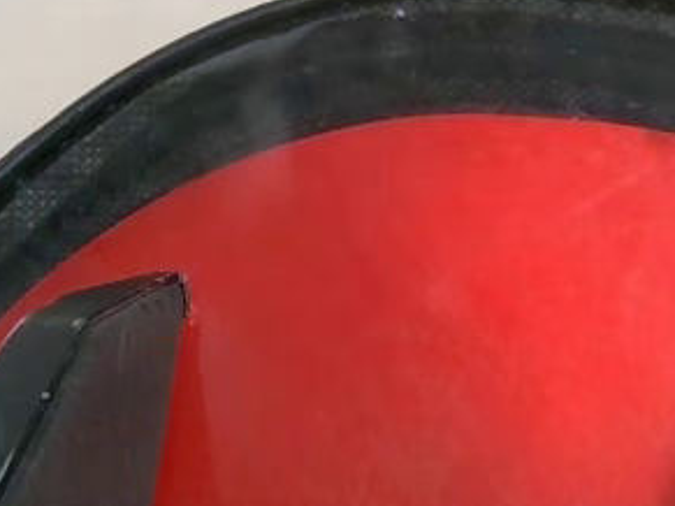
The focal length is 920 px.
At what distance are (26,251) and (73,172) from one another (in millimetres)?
12

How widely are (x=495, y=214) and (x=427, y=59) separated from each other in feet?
0.09

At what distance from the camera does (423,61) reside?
12.4 cm

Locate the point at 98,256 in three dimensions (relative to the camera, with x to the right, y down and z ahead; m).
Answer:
(-0.028, 0.000, 0.112)

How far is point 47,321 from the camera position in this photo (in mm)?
86

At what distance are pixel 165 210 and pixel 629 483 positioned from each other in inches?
2.48

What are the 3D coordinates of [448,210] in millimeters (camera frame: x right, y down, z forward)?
(14, -5, 113)

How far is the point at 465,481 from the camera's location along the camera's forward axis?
9.6 cm

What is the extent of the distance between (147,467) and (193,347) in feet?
0.05

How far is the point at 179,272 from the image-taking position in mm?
111

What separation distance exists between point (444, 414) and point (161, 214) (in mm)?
43

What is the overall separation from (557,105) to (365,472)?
55mm

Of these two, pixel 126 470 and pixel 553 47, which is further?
pixel 553 47

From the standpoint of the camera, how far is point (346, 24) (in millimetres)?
127

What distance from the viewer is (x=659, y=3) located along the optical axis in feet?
0.41

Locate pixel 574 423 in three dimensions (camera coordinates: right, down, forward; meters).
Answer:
(0.026, 0.019, 0.098)

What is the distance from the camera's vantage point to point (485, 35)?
125 millimetres

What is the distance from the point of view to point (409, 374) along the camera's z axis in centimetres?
10.2

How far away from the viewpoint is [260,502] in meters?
0.10
